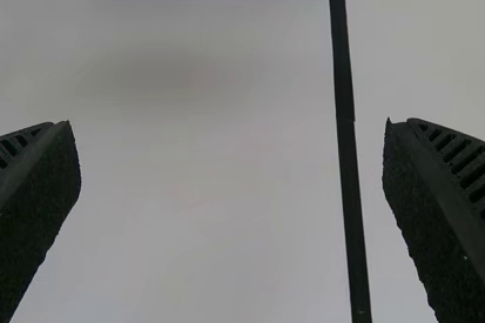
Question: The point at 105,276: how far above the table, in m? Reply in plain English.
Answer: Its height is 0.000 m.

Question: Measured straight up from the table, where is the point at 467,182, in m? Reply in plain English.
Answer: It's 0.347 m up.

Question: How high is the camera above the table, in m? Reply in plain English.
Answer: The camera is at 0.432 m.

